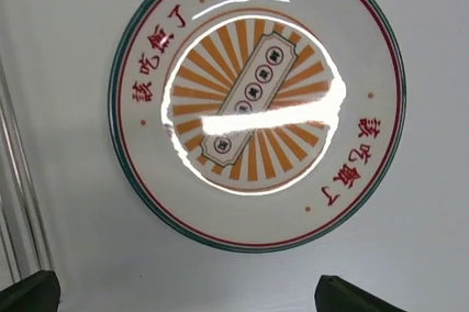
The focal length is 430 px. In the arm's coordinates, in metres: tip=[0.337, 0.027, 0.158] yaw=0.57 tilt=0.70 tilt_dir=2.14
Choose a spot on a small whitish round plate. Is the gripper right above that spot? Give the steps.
Small whitish round plate: at (257, 95)
Spot straight below the gripper: (185, 217)
Error right in the image ≈ 0.052 m
Error up in the image ≈ 0.085 m
Image right, in the arm's axes = (cos(yaw), sin(yaw)) = (cos(0.57), sin(0.57)) = (0.842, 0.540)
Image up, in the arm's axes = (-sin(yaw), cos(yaw)) = (-0.540, 0.842)
Move = error right × image right + error up × image up = 0.052 × (0.842, 0.540) + 0.085 × (-0.540, 0.842) = (-0.002, 0.100) m
New position = tip + move = (0.337, 0.027) + (-0.002, 0.100) = (0.335, 0.127) m
Length of the move = √((-0.002)² + 0.100²) = 0.100 m
Lined up (within 0.02 m)? 0.100 ≥ 0.02, so no
